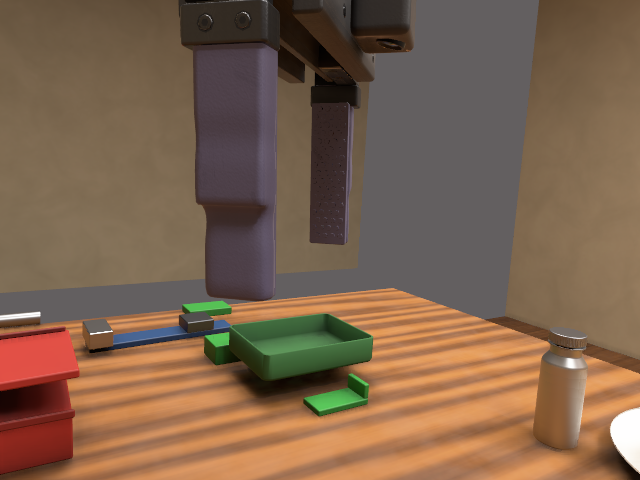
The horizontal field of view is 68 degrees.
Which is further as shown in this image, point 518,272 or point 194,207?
point 194,207

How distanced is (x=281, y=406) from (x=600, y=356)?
146.89 inches

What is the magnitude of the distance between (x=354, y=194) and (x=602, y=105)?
10.292 feet

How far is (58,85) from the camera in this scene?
4368 mm

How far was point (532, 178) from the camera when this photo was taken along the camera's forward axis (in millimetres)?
4223

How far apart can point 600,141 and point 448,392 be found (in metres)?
3.823

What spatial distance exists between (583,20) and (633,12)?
376mm

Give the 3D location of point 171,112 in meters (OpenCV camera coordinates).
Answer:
(-1.528, -1.312, 4.921)

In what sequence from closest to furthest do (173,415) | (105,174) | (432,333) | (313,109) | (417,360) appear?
(313,109)
(173,415)
(417,360)
(432,333)
(105,174)

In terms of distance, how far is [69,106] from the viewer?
443.7cm

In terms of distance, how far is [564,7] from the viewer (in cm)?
393.7

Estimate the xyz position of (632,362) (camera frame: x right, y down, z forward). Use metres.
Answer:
(2.260, 0.886, 3.459)

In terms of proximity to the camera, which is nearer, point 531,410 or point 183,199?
point 531,410

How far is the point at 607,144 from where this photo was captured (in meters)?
3.675

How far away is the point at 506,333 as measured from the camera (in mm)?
875

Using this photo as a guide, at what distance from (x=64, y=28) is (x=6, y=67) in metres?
0.611

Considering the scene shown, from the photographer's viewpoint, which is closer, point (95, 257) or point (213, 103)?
point (213, 103)

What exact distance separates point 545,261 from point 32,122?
15.443 feet

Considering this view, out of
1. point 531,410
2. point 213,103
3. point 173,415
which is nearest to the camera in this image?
point 213,103

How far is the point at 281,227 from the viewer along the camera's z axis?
5.780 m

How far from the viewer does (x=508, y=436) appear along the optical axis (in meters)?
0.516

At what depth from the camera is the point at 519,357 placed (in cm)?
75.6

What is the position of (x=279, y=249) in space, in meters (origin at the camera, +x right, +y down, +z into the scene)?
(-0.492, 0.115, 5.808)
